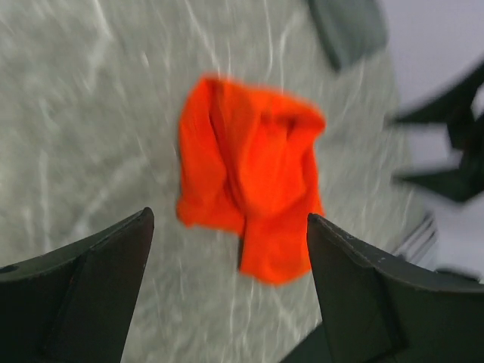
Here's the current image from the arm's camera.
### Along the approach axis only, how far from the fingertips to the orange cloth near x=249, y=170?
~13.0 centimeters

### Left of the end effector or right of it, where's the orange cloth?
right

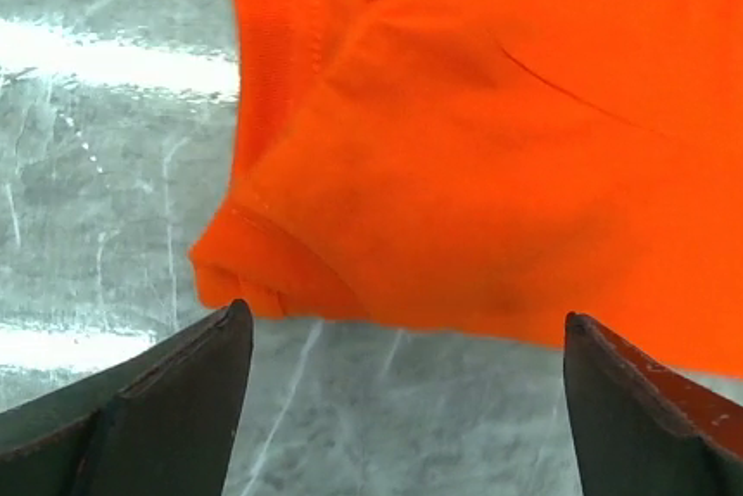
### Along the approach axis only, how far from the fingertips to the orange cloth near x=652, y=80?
~12.9 centimeters

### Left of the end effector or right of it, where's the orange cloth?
right

